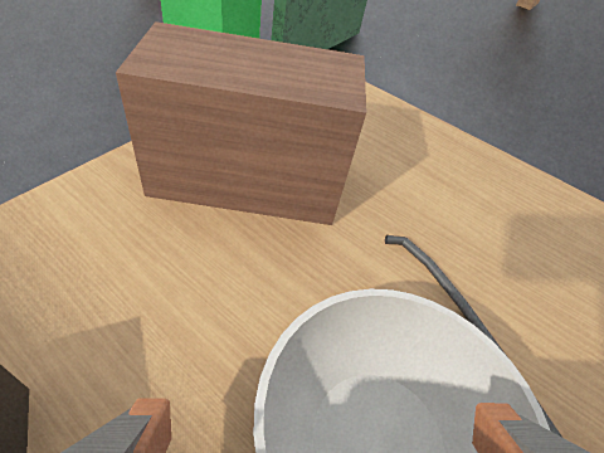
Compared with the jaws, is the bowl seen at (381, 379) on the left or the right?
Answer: right
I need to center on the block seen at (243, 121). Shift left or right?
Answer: left
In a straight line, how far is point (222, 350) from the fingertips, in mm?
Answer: approximately 63 millimetres
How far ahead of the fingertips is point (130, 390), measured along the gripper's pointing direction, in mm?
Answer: approximately 33 millimetres
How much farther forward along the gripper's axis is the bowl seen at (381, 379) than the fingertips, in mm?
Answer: approximately 44 millimetres
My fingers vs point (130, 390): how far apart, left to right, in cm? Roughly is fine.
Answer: 7 centimetres left
